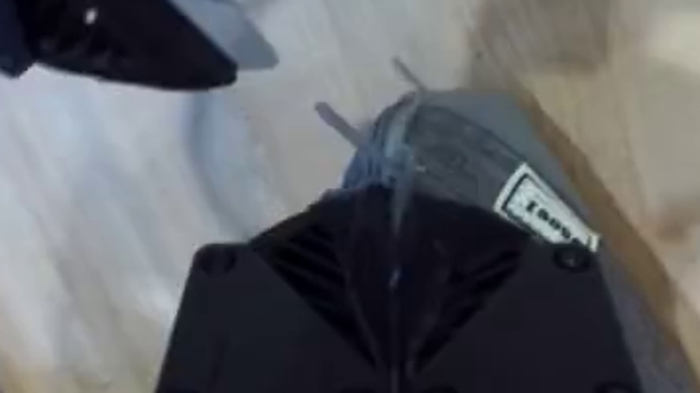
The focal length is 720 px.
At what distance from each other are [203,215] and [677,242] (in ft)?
0.623

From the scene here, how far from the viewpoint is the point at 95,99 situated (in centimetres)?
29.9

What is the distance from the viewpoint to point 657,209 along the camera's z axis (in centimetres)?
26.4

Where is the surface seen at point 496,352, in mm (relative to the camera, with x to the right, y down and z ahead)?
(25, 26, 123)

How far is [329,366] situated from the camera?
0.122 m

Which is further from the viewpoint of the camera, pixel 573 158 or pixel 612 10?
pixel 573 158

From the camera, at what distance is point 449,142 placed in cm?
22.8

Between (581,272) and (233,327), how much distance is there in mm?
66

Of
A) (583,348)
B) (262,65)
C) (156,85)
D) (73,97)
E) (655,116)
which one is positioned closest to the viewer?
(583,348)

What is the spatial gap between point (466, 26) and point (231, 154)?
0.108 m

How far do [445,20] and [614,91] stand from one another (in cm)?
6.6

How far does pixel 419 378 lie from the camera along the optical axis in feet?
0.391

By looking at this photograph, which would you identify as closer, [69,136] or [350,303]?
[350,303]

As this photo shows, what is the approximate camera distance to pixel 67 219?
0.323m

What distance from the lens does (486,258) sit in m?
0.146

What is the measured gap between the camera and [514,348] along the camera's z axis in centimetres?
12.3

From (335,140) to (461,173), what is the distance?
0.071m

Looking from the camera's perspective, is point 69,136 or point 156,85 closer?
point 156,85

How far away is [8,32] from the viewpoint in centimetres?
20.2

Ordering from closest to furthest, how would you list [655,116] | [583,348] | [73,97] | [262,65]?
[583,348], [655,116], [262,65], [73,97]

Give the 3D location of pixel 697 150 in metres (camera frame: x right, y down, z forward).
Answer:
(0.126, -0.017, 0.253)

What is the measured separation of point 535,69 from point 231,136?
0.122 meters

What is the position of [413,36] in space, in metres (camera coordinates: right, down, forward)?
(0.024, -0.059, 0.261)
